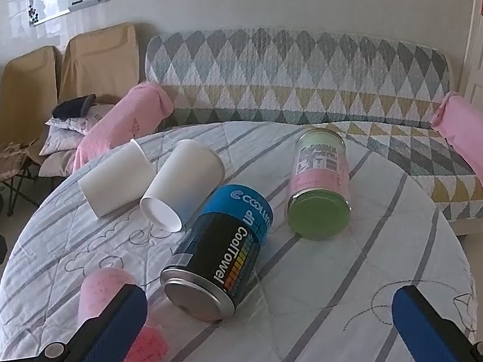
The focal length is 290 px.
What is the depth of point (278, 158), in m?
0.421
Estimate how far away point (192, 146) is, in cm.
31.6
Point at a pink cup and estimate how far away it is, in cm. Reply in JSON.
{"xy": [100, 286], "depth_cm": 18.6}
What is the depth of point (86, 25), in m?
1.175
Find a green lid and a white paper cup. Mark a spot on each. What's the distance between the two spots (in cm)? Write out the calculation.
Green lid: pixel (319, 212), depth ≈ 28.0 cm
White paper cup: pixel (192, 172), depth ≈ 30.2 cm
Difference in the image plane ≈ 13.6 cm
Depth difference = 30.2 - 28.0 = 2.2 cm
Distance = √(difference in the image plane² + depth difference²) = √(13.6² + 2.2²) = 13.8 cm
